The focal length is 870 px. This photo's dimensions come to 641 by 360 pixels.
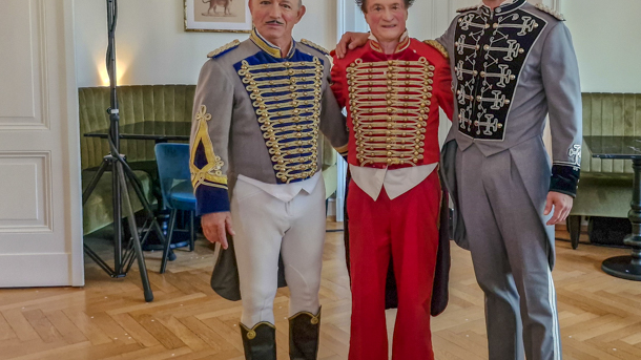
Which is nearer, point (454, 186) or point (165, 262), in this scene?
point (454, 186)

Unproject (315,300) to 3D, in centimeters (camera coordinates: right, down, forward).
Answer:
(-1, 39, 283)

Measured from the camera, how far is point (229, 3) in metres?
6.01

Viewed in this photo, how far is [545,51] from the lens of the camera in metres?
2.46

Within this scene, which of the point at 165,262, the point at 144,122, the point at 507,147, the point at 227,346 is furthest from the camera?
the point at 144,122

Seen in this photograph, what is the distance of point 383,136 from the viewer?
2.66 m

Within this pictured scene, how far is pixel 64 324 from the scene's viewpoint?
12.6 feet

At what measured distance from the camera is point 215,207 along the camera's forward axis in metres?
2.56

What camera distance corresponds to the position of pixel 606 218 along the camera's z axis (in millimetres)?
5290

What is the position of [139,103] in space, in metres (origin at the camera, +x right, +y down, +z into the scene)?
(-1.21, -0.52, 5.94)

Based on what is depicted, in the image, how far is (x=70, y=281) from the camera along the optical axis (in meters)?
4.41

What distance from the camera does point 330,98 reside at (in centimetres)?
279

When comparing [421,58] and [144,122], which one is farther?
[144,122]

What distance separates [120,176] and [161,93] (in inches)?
68.5

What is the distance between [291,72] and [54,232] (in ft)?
7.31

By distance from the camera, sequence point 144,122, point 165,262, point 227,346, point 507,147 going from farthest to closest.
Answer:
1. point 144,122
2. point 165,262
3. point 227,346
4. point 507,147

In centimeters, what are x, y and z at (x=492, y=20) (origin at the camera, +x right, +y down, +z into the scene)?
(51, -47, 255)

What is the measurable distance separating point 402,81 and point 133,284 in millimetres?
2326

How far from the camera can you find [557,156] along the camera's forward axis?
2497 millimetres

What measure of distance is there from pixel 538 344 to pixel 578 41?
11.5 ft

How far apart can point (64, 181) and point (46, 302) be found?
0.61 m

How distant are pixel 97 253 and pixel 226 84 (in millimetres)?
2818

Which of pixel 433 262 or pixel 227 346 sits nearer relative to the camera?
pixel 433 262
